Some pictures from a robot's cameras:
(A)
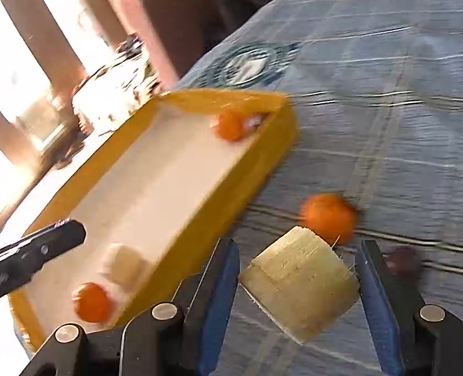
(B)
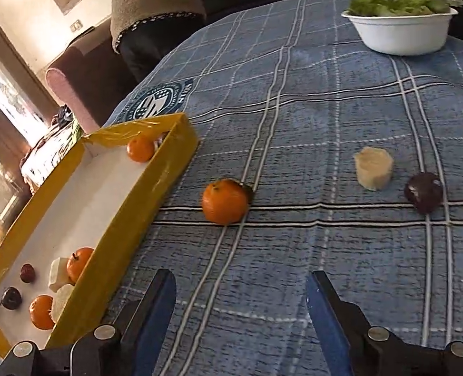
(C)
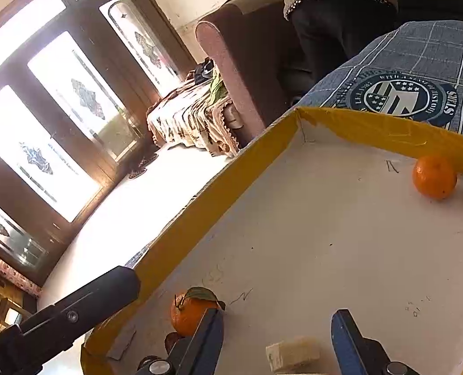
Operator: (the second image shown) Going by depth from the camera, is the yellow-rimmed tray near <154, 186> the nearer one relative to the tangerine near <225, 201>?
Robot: no
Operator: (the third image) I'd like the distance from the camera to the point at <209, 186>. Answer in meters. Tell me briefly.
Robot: The camera is 0.246 m from the point at <209, 186>.
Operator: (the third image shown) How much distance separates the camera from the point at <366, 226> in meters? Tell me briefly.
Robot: It's 0.184 m away.
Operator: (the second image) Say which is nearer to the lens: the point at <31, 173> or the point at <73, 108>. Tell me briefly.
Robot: The point at <73, 108>, it seems.
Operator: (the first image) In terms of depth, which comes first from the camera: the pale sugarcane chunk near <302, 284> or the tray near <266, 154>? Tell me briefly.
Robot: The closer one is the pale sugarcane chunk.
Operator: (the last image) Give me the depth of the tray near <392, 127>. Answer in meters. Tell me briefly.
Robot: That's 0.202 m.
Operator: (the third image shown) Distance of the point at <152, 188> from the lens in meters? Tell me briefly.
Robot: Maybe 2.269 m.
